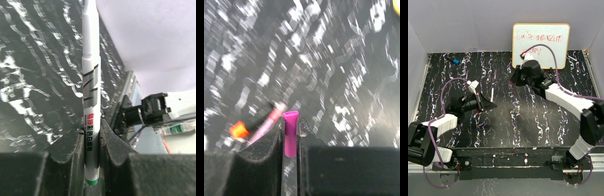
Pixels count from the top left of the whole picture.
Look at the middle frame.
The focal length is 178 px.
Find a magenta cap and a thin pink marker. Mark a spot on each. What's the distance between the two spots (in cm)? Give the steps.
Magenta cap: at (290, 132), depth ≈ 14.2 cm
Thin pink marker: at (267, 121), depth ≈ 36.0 cm
Difference across the image ≈ 6.3 cm
Depth difference = 36.0 − 14.2 = 21.8 cm
Distance = √(difference across the image² + depth difference²) = √(6.3² + 21.8²) = 22.7 cm
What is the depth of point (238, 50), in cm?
42.2
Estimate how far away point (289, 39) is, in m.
0.372
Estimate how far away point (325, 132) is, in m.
0.314
